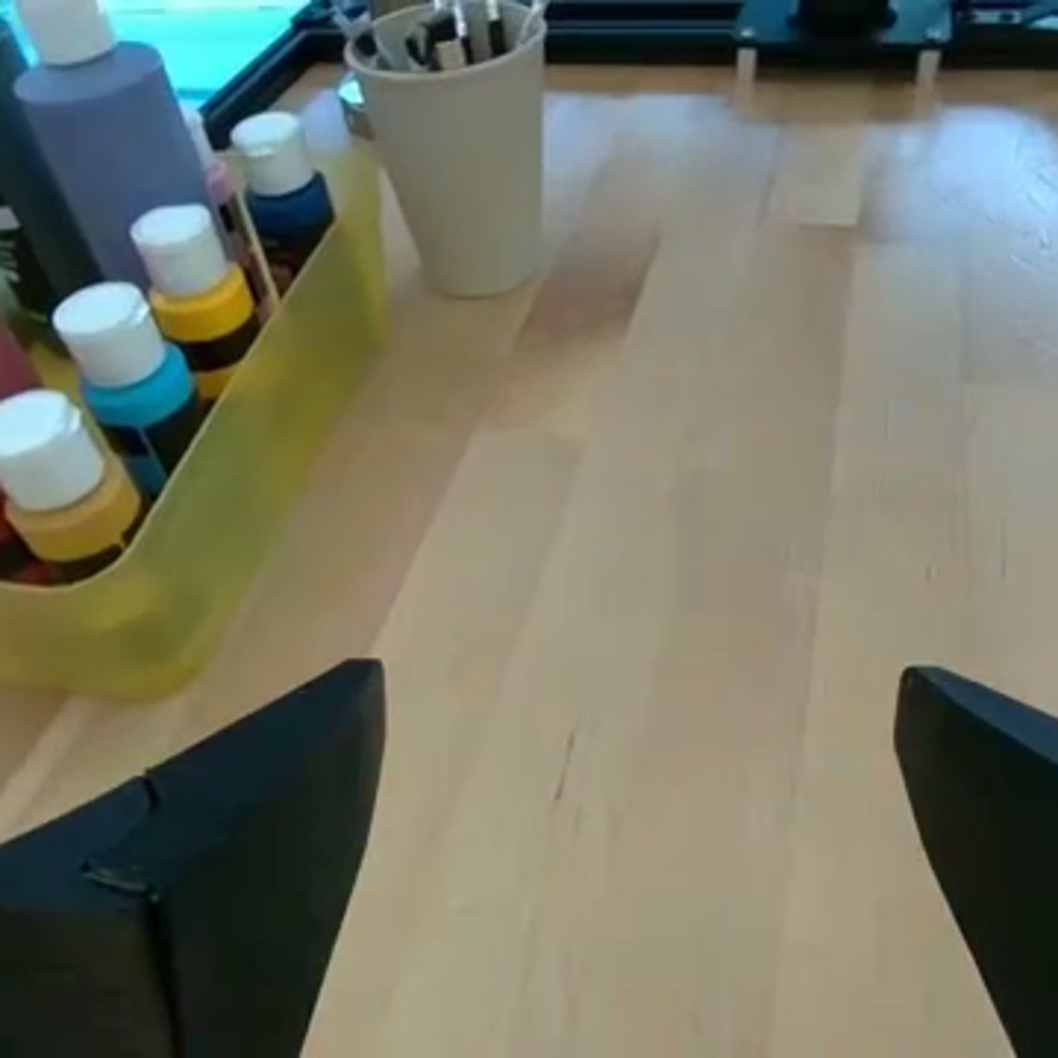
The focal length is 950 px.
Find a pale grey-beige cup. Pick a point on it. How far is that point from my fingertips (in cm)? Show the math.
Where the fingertips would meet: at (637, 704), depth ≈ 11.0 cm
Pale grey-beige cup: at (459, 148), depth ≈ 39.2 cm
Forward = object depth - fingertip depth = 39.2 - 11.0 = 28.2 cm
Right of the fingertips ≈ -4.7 cm
Down from the fingertips ≈ -18.0 cm
Distance = √(forward² + right² + down²) = √(28.2² + (-4.7)² + (-18.0)²) = 33.8 cm
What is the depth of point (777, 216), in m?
0.48
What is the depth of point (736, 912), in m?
0.25
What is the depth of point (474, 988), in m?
0.24
